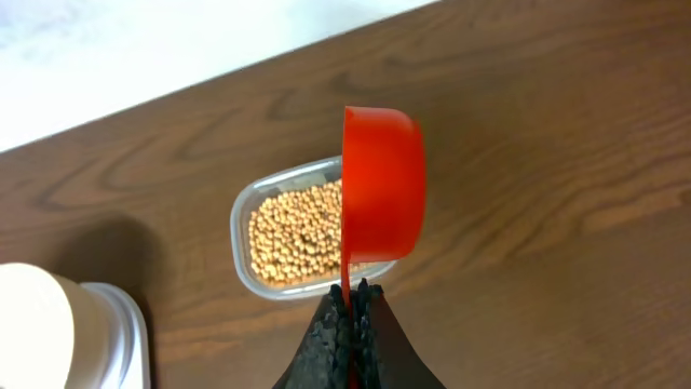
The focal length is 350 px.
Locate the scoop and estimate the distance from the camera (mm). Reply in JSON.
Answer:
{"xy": [380, 185], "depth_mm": 93}

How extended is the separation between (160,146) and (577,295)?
51.2cm

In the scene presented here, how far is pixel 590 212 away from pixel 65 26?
58.8 centimetres

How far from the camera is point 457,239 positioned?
14.43 inches

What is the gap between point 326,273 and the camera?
315 millimetres

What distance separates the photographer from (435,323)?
342mm

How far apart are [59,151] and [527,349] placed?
2.060 feet

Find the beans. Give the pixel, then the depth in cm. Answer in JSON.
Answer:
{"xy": [292, 233], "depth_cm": 34.0}

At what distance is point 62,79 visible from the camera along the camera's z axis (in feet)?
1.408

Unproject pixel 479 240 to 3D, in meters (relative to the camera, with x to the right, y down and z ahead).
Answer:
(0.143, 0.050, 0.362)

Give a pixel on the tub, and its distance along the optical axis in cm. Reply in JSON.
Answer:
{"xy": [240, 220], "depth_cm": 33.4}

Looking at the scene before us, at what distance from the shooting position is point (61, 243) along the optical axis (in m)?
0.438

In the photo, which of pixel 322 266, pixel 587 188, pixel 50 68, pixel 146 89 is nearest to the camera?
pixel 322 266

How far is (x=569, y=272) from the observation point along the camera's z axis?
0.339 metres

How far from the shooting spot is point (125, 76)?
451 mm

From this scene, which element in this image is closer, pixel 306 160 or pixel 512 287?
pixel 512 287

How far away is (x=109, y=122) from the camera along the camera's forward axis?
1.623 ft

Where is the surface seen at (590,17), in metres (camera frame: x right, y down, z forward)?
(0.311, -0.219, 0.435)

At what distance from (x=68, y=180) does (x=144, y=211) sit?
0.439 feet

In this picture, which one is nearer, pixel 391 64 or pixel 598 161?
pixel 598 161
